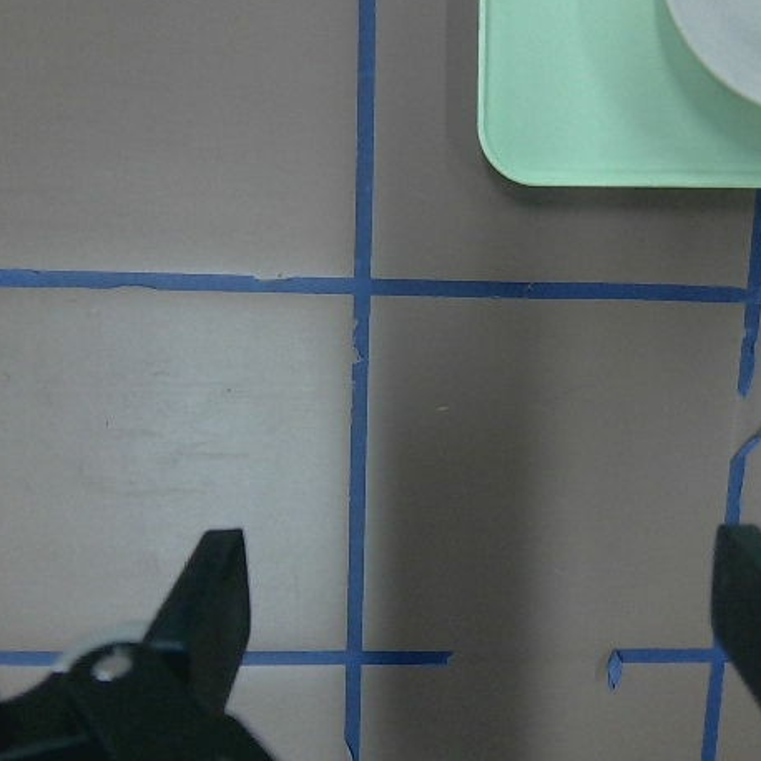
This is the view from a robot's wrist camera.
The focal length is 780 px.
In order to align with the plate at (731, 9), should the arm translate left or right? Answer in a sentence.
Relative to my fingers, the plate at (731, 9) is on my right.
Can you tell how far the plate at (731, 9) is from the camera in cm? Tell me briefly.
The plate at (731, 9) sits 43.5 centimeters from the camera.
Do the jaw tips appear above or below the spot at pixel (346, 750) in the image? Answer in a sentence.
The jaw tips appear above the spot at pixel (346, 750) in the image.
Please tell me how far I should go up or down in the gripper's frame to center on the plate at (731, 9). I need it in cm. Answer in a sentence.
In the gripper's frame, the plate at (731, 9) sits relative to its pointing line, up or down, at 17.4 centimeters up.
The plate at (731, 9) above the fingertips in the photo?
Yes.
